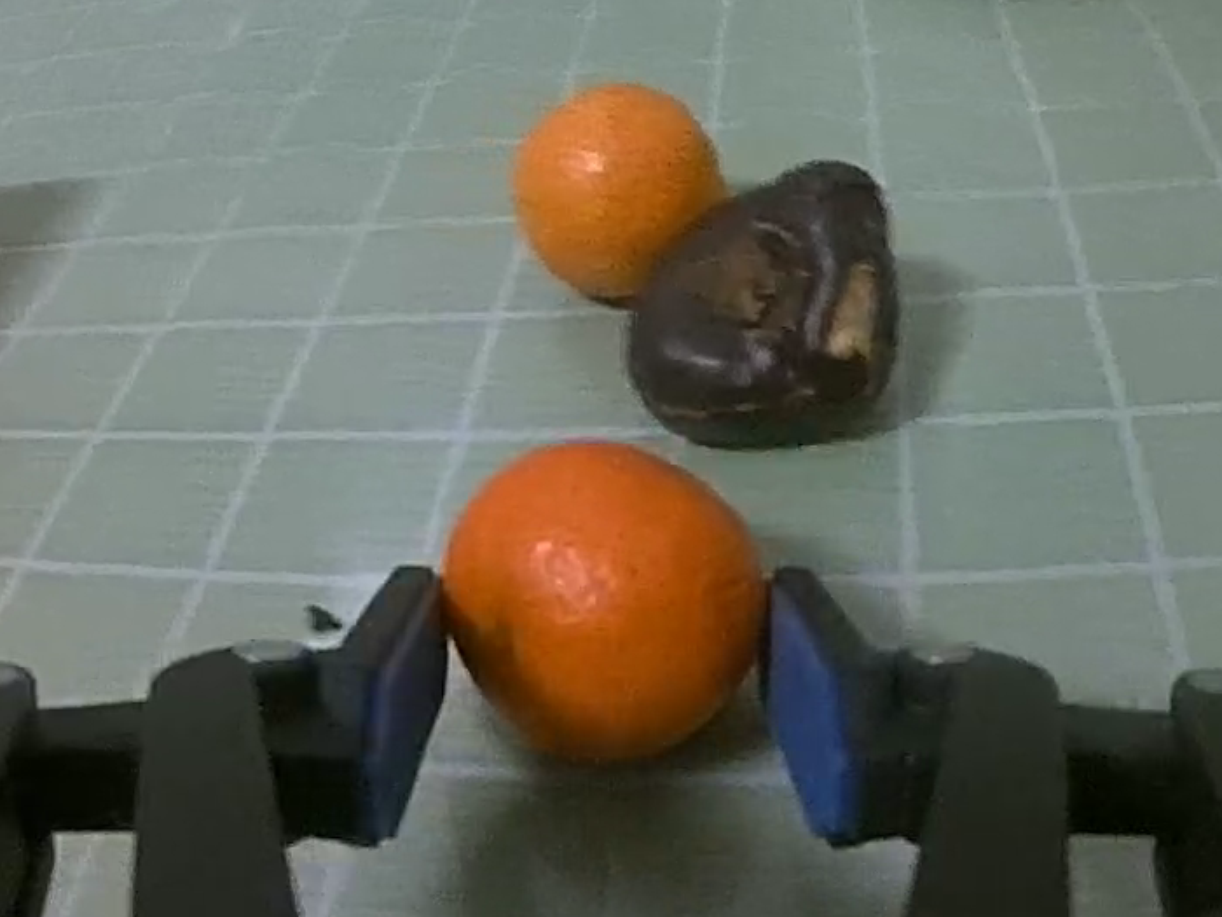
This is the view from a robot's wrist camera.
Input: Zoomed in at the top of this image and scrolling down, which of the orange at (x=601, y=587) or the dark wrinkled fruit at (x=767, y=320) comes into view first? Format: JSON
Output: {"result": "the dark wrinkled fruit"}
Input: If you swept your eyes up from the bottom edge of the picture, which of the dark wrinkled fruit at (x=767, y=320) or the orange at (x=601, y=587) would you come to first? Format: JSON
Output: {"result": "the orange"}
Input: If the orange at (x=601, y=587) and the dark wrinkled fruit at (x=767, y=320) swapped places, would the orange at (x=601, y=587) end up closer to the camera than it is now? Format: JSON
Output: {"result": "no"}
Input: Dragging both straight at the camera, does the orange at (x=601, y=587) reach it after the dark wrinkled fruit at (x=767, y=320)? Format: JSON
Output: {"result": "no"}
